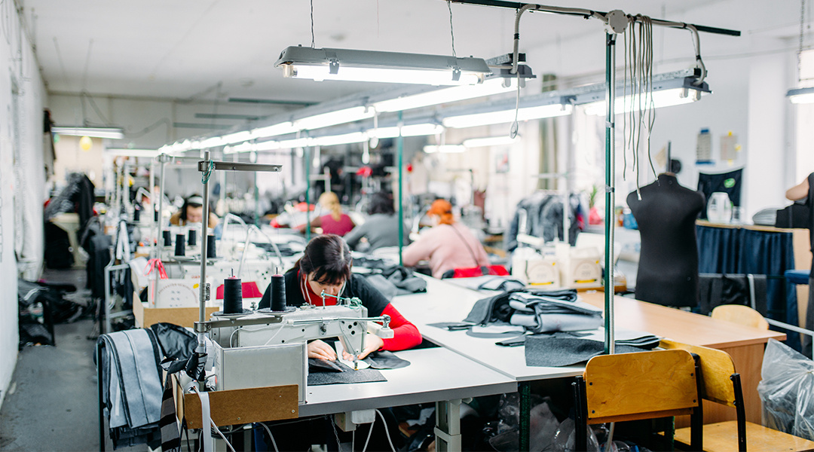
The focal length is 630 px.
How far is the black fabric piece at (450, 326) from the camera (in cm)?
281.8
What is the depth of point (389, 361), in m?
2.24
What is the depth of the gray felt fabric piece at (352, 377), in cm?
202.1
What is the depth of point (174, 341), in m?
2.37
